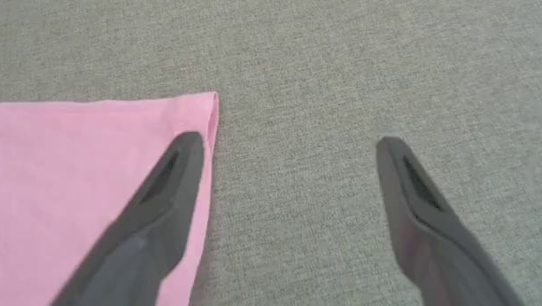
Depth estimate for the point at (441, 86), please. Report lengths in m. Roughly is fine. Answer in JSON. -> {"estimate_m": 0.20}
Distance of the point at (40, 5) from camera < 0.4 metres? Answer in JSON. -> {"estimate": true}
